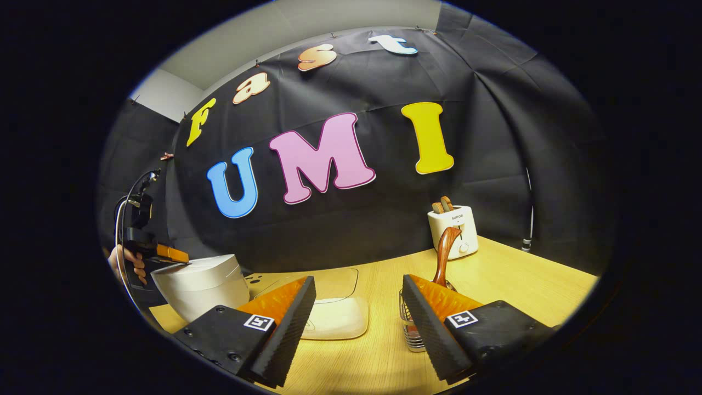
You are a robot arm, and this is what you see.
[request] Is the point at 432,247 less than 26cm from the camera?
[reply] no
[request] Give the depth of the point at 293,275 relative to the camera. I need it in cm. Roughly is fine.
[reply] 71cm.
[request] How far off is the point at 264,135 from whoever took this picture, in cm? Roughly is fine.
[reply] The point at 264,135 sits about 61cm away.
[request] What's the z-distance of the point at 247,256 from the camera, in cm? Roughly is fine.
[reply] It's about 74cm away.
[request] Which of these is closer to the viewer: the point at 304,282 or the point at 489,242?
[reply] It looks like the point at 304,282 is nearer.
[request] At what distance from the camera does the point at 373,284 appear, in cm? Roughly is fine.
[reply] Its depth is about 48cm.
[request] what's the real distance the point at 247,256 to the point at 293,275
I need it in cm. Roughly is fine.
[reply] About 26cm.
